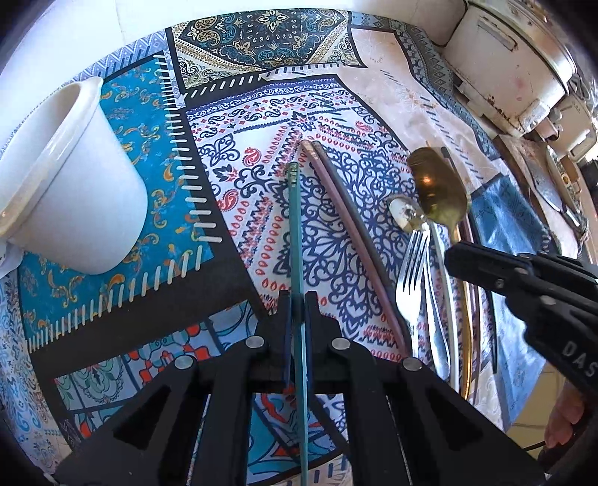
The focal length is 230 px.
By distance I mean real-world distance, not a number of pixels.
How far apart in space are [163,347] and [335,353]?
0.329 feet

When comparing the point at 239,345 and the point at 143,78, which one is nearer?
the point at 239,345

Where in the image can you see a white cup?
[70,180]

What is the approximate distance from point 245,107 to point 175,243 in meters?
0.131

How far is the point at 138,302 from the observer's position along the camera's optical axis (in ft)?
0.366

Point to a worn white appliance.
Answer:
(516,63)

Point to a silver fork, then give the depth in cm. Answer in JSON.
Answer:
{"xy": [411, 268], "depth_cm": 14.3}

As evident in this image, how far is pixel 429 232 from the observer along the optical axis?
6.06 inches

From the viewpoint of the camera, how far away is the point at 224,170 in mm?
151

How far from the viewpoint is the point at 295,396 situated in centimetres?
10.9

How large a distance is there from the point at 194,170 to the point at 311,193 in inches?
3.38

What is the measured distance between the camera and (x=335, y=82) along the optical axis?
0.210m

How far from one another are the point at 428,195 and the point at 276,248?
3.75 inches

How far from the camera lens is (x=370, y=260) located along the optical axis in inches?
5.56

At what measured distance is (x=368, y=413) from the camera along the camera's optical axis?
4.7 cm

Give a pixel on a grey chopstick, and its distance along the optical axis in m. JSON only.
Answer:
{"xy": [361, 233], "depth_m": 0.147}

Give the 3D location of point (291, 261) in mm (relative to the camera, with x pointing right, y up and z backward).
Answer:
(-5, -11, -131)

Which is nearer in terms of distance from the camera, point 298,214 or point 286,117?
point 298,214

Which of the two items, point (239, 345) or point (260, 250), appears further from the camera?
point (260, 250)

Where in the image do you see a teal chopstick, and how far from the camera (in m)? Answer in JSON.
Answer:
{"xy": [295, 232], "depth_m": 0.136}

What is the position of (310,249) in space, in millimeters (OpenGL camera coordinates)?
(7, -5, -141)

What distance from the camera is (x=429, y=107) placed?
0.222 m
